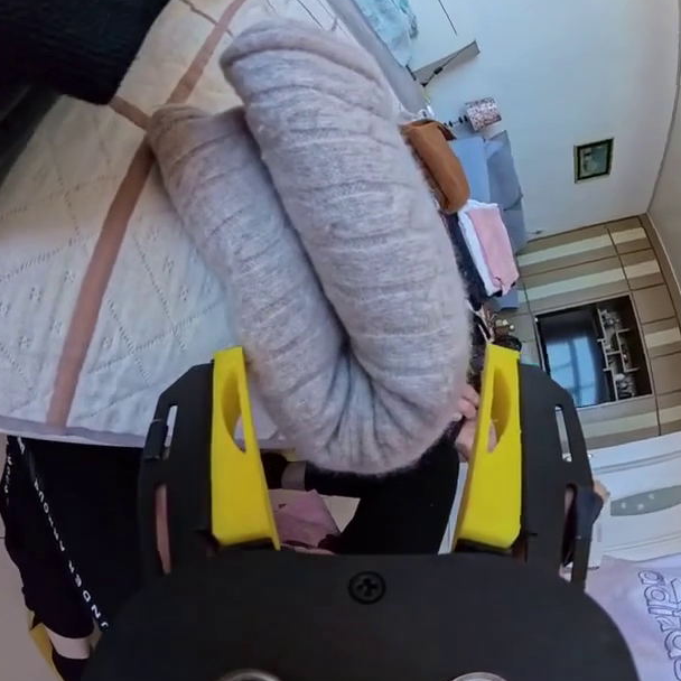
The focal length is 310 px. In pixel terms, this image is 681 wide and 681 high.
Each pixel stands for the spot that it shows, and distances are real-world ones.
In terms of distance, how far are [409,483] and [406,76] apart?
194.9 centimetres

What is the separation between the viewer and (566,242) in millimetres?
3653

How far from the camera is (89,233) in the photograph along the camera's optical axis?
130mm

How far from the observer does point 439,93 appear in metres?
2.045

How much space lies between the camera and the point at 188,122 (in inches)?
5.48

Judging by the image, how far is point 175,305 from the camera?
17.7 centimetres

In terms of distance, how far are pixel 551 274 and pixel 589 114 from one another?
2.286 m

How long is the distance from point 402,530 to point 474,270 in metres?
0.791

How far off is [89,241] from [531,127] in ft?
11.264

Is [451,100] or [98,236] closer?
[98,236]

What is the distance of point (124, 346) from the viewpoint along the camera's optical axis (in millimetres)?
156

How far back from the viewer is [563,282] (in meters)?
3.627

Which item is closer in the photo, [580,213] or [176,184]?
[176,184]

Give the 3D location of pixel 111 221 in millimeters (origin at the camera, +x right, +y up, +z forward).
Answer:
(-127, 66, 141)

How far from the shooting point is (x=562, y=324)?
3656mm

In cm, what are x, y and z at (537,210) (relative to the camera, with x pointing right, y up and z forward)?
(247.2, 167.3, 332.4)

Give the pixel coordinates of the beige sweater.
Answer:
(338, 246)

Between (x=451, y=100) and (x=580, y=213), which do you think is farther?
(x=580, y=213)
